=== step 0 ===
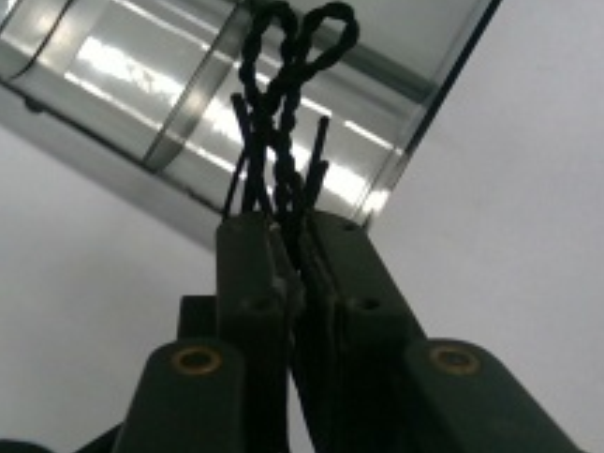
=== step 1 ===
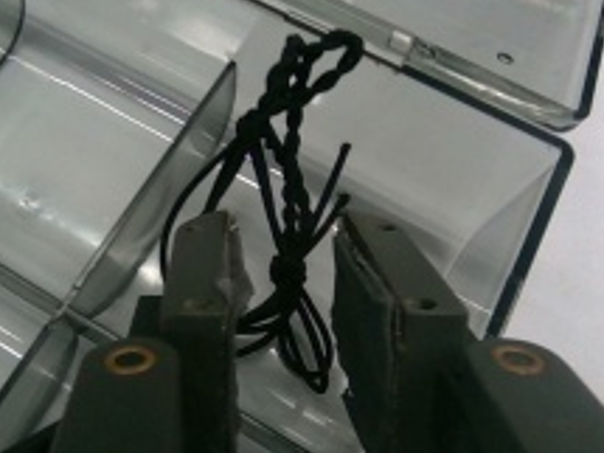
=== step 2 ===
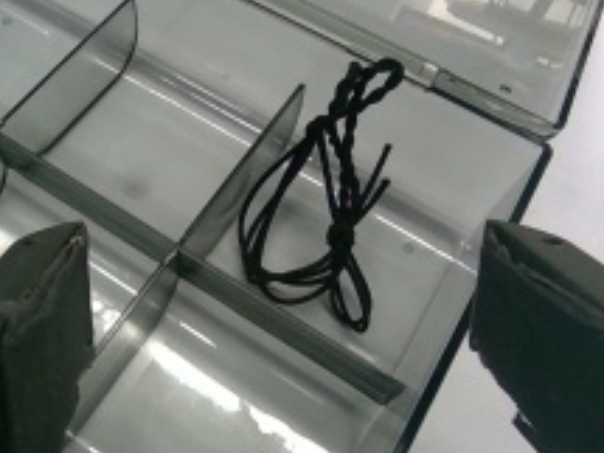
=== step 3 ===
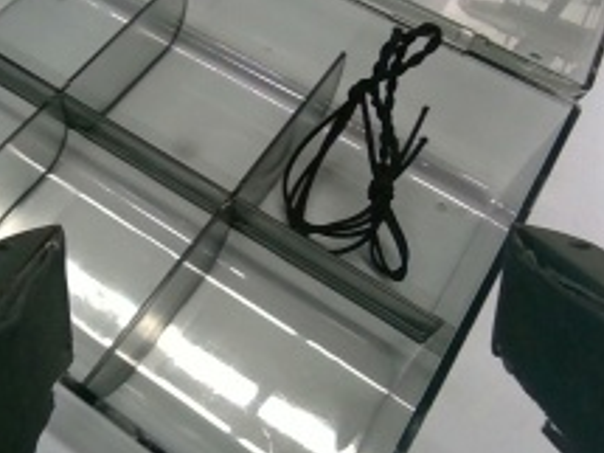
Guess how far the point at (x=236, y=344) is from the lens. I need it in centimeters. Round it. 16
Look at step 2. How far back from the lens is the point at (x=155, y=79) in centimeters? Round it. 19
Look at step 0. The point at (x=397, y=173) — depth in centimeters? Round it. 19
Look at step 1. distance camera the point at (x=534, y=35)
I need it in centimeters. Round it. 17
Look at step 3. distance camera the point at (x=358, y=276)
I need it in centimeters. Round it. 15
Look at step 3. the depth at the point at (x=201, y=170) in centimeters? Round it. 19
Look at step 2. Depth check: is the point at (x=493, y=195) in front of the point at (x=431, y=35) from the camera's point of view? yes
